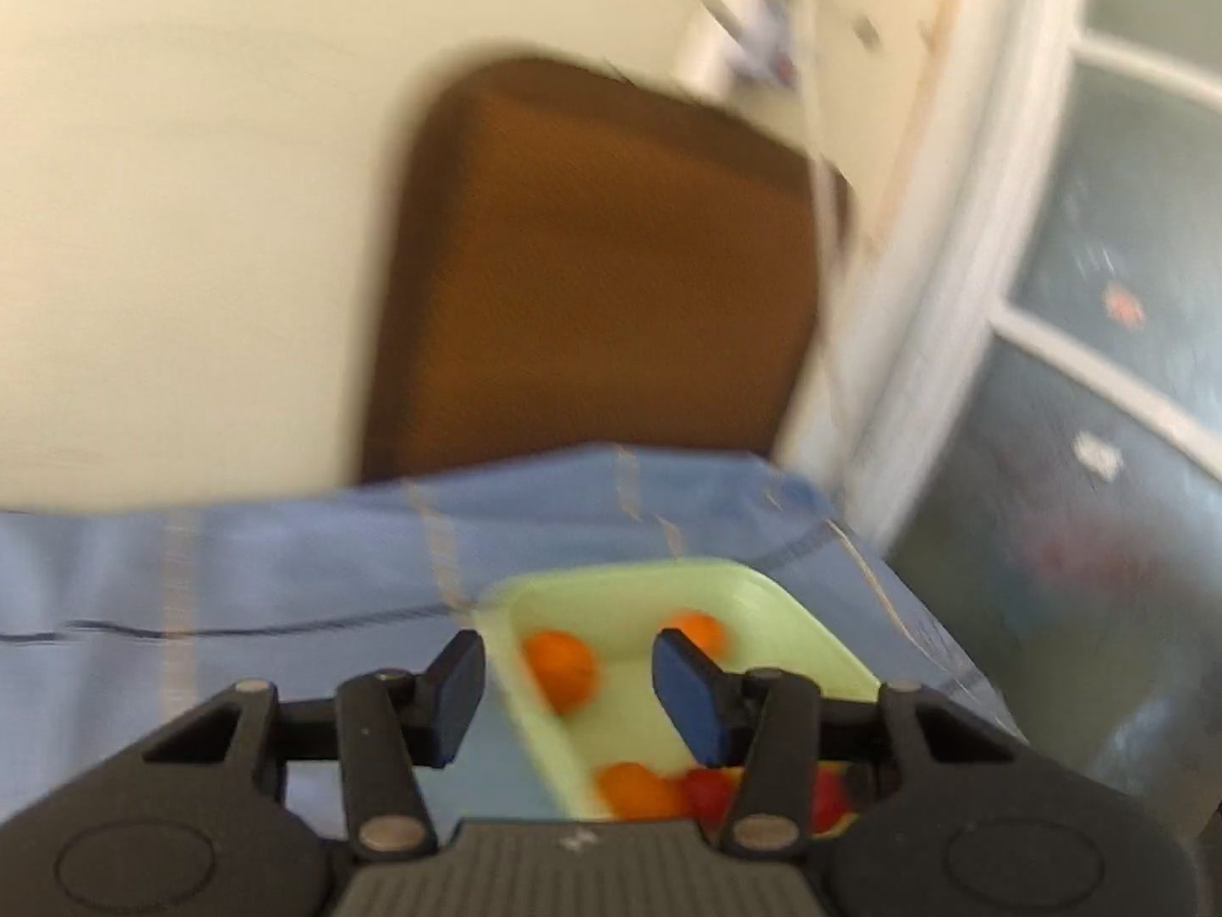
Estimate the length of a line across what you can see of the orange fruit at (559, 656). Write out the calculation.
Physical span ~ 3.7 cm
Opposite edges: (547, 630), (583, 703)
Apparent span = sqrt((583 - 547)**2 + (703 - 630)**2) = 81 px
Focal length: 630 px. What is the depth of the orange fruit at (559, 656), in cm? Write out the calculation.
Depth = focal length * physical span / apparent span = 630 * 3.7 / 81 = 28.8 cm
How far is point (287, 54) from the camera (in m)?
0.24
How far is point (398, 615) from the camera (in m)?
0.32
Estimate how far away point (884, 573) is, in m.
0.45
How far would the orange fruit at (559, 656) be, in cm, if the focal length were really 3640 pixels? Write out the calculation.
Depth = focal length * physical span / apparent span = 3640 * 3.7 / 81 = 166.3 cm
